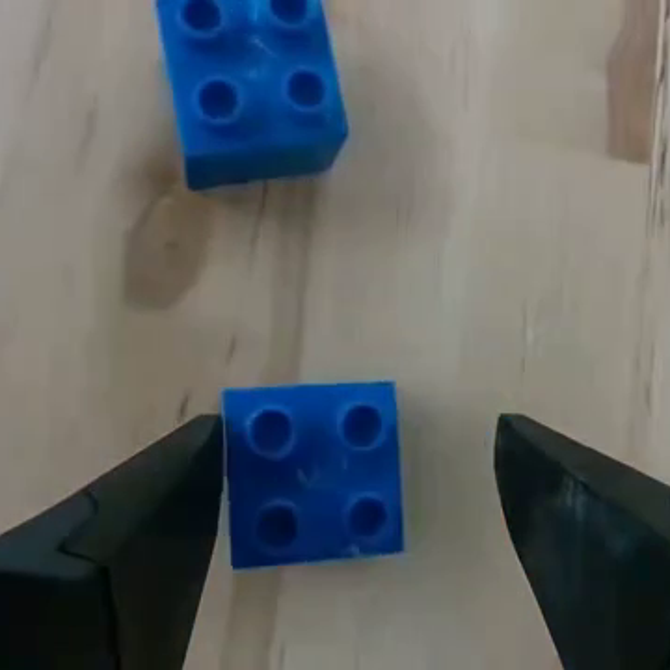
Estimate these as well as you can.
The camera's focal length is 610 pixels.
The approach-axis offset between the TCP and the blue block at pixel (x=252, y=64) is 2.5 cm.
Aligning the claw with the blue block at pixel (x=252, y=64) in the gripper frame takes 2.1 cm to the left and 6.5 cm up.
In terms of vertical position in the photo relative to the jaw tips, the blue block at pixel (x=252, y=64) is further up.
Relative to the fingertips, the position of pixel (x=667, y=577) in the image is lower.
